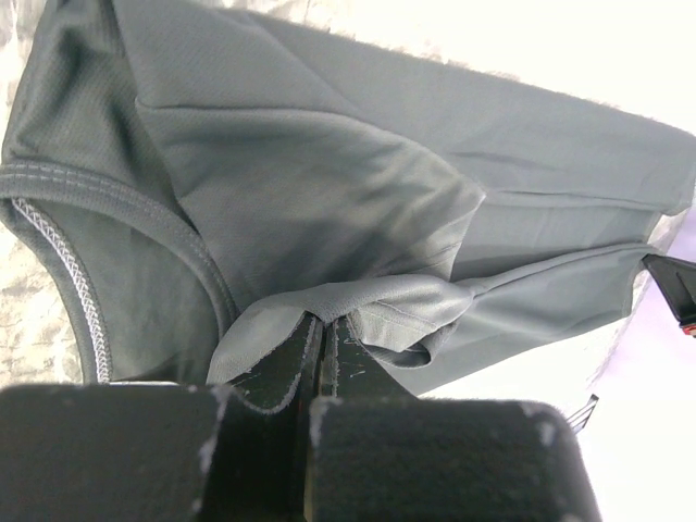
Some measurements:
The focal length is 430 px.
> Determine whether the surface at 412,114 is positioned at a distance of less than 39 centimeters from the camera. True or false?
true
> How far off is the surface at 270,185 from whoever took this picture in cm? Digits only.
18.3
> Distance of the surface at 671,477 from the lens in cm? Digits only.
67.9
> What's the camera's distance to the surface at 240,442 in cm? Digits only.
4.3
